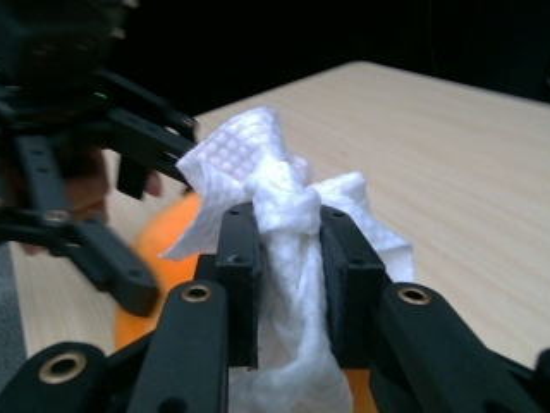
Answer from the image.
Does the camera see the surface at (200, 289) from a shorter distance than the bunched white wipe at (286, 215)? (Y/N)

Y

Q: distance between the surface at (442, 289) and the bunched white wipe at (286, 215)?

~8.5 in

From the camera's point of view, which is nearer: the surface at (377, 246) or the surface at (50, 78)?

the surface at (377, 246)

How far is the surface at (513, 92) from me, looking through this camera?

~62.0 in

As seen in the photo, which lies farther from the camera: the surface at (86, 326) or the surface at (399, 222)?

the surface at (399, 222)

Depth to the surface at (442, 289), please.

~10.5 in

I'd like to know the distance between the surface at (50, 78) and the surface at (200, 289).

~6.0 in

